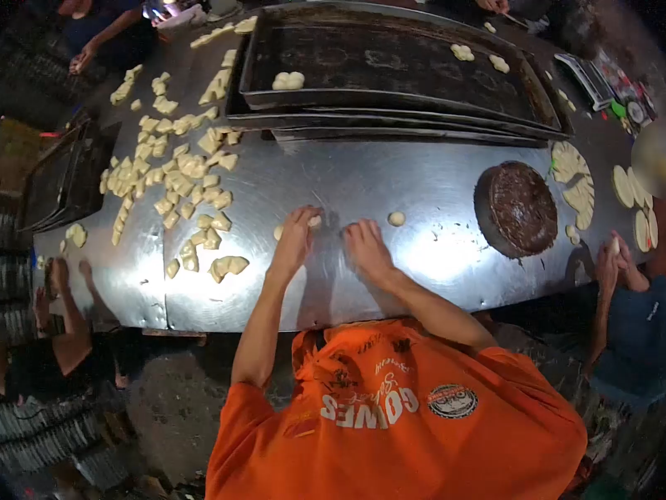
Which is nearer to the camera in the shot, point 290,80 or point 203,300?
point 290,80

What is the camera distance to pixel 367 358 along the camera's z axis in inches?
14.58

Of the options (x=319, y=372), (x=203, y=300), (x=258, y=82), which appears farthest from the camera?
(x=203, y=300)

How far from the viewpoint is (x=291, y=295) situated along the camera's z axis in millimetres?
580

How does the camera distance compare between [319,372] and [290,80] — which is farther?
[290,80]

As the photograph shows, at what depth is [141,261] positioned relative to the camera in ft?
1.92

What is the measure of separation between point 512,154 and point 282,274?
695mm

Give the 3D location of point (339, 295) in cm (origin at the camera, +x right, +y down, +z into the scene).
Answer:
(1.4, 9.8, 55.4)

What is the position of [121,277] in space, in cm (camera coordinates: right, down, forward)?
(-63.4, 7.8, 57.1)

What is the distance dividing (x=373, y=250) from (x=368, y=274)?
0.167 feet

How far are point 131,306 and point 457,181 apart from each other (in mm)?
964

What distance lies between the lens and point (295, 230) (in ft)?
1.57

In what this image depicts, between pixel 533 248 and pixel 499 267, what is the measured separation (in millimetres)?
108

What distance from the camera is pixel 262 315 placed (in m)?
0.42

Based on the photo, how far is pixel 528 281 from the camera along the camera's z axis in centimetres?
54.3

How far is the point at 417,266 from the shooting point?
562 mm

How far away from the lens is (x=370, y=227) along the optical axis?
0.52 meters

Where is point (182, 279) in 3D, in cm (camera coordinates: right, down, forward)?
(-38.8, 7.4, 57.6)

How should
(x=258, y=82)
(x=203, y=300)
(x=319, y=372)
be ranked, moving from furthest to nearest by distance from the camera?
(x=203, y=300)
(x=258, y=82)
(x=319, y=372)

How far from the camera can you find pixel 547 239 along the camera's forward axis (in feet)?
1.63

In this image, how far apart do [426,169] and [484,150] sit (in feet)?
0.66

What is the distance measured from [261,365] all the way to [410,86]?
65.6 cm

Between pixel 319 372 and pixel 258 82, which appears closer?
pixel 319 372
